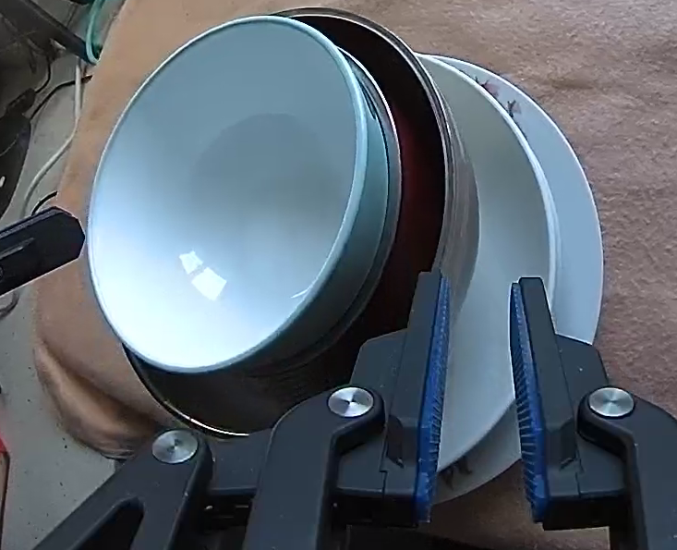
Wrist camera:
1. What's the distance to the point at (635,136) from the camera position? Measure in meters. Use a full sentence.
The point at (635,136) lies at roughly 0.210 m from the camera.
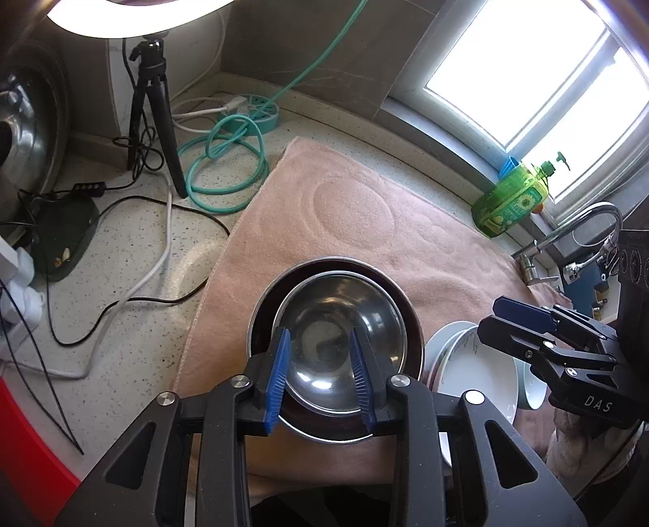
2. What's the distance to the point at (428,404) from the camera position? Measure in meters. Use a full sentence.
The point at (428,404) lies at roughly 0.065 m from the camera.
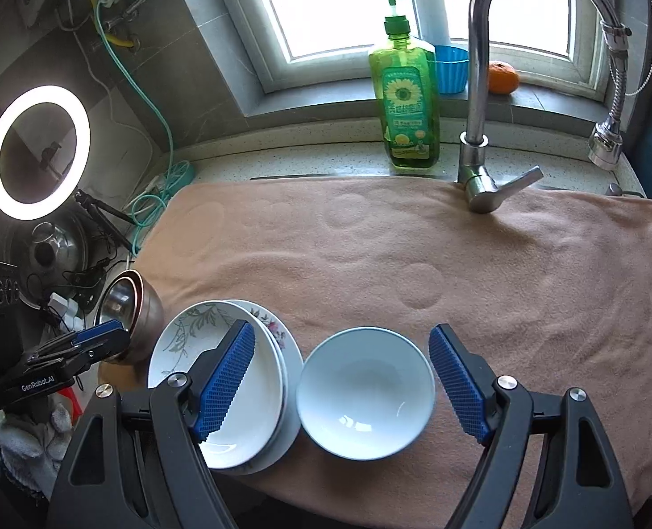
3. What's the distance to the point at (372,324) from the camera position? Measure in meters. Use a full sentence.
The point at (372,324) lies at roughly 0.279 m from the camera.
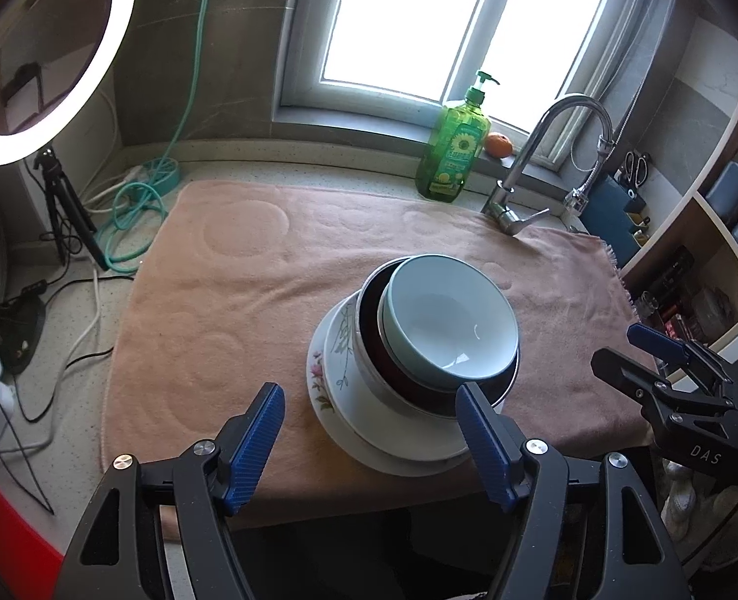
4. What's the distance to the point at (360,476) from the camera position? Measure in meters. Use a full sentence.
The point at (360,476) lies at roughly 0.240 m from the camera.
